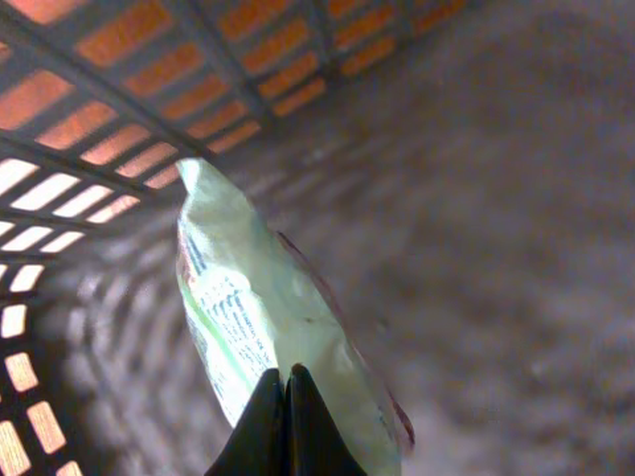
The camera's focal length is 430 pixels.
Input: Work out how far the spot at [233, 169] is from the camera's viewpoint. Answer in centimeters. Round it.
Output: Roughly 22 cm.
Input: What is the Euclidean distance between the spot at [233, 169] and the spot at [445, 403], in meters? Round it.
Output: It comes to 0.16 m.
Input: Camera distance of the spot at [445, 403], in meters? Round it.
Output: The spot at [445, 403] sits about 0.22 m away.
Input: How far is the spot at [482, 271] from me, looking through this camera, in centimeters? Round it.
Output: That's 22 cm.
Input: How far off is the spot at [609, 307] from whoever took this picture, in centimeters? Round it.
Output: It's roughly 21 cm from the lens.
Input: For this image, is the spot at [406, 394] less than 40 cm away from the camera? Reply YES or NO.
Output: YES.
